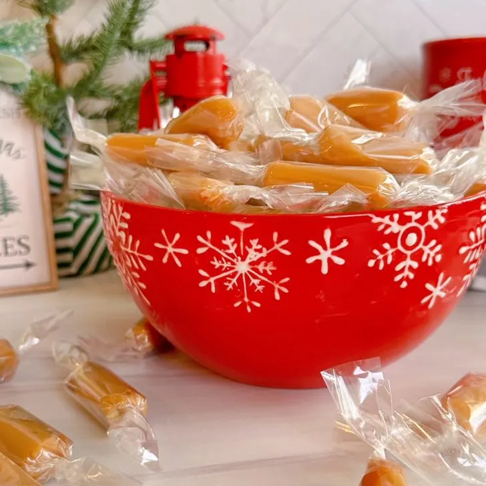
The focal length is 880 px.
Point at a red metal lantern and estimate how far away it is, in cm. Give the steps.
Location: (185, 73)
Edges: (138, 128), (219, 32)
Apparent size = sqrt((219 - 138)**2 + (128 - 32)**2) = 126 px
Actual size ~ 5.8 cm
Distance = focal length * actual size / apparent size = 880 * 5.8 / 126 = 40.5 cm
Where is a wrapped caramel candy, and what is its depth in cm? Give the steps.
Location: (284, 174)
Edges: (147, 154), (398, 188)
Apparent size = sqrt((398 - 147)**2 + (188 - 154)**2) = 253 px
Actual size ~ 8.2 cm
Distance = focal length * actual size / apparent size = 880 * 8.2 / 253 = 28.5 cm
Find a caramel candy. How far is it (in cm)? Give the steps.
Location: (360, 150)
Edges: (257, 142), (433, 157)
Apparent size = sqrt((433 - 257)**2 + (157 - 142)**2) = 177 px
Actual size ~ 6.0 cm
Distance = focal length * actual size / apparent size = 880 * 6.0 / 177 = 29.8 cm
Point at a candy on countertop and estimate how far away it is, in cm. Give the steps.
Location: (109, 402)
Edges: (57, 341), (157, 461)
Apparent size = sqrt((157 - 57)**2 + (461 - 341)**2) = 156 px
Actual size ~ 5.4 cm
Distance = focal length * actual size / apparent size = 880 * 5.4 / 156 = 30.5 cm
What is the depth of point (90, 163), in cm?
34.5
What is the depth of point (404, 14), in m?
0.500
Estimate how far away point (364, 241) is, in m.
0.275
